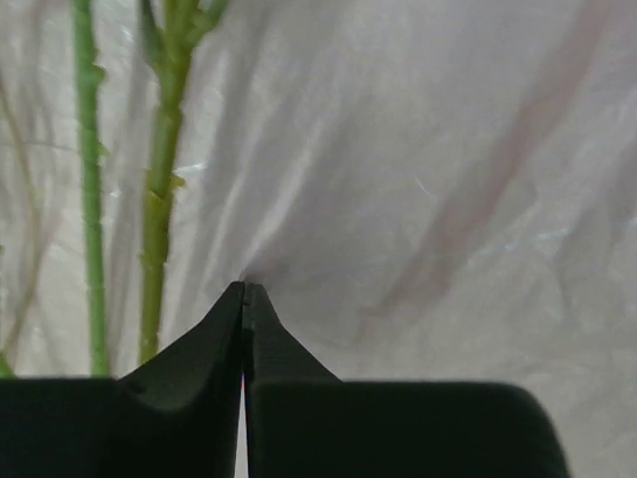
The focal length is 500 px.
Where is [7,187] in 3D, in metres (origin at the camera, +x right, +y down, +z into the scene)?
(-0.089, -0.015, 0.134)

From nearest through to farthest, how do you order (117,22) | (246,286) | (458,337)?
1. (117,22)
2. (246,286)
3. (458,337)

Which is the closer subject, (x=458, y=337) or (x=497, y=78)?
(x=497, y=78)

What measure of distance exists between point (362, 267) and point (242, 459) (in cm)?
10.1

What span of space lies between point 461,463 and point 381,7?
11.0 cm

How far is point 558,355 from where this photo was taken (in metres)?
0.164

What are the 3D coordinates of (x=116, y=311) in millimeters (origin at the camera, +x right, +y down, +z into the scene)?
(-64, 23, 154)

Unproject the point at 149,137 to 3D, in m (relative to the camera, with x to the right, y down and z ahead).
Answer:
(-0.045, -0.027, 0.130)

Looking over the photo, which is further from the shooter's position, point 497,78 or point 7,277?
point 7,277

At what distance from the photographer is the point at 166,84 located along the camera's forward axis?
4.87 inches

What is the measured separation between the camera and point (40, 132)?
0.128 metres

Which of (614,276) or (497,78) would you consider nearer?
(497,78)

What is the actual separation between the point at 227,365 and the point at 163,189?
0.068 metres

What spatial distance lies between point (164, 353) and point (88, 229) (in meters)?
0.068

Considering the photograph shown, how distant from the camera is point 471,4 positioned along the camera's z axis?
0.388 ft

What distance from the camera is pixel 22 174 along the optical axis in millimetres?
133

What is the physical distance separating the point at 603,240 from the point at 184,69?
123 millimetres

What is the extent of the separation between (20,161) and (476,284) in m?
0.134

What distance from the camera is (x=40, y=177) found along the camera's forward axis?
133mm

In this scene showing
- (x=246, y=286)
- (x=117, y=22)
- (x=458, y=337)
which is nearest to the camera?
(x=117, y=22)

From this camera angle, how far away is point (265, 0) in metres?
0.117

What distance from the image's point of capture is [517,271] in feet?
0.493

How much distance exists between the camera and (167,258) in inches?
5.74
